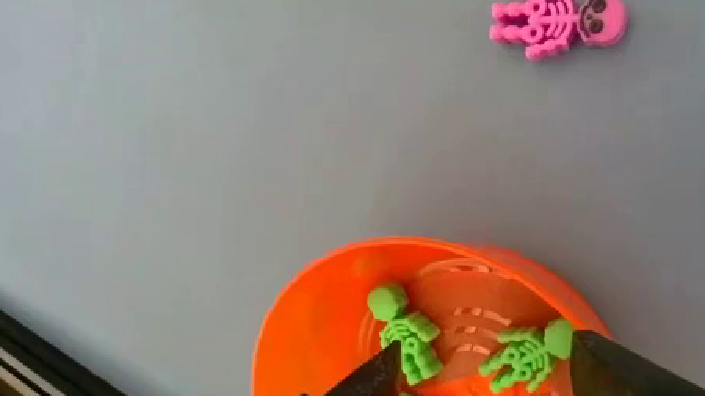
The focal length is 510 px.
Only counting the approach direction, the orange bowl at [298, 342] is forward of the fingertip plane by 5 centimeters.
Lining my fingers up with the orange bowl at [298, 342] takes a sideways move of 5 centimeters left.
